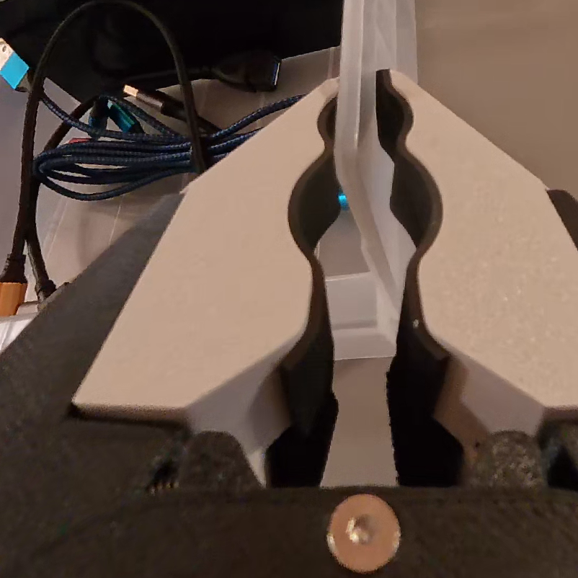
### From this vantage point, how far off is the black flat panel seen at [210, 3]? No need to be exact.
9in

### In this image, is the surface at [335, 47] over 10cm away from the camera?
yes

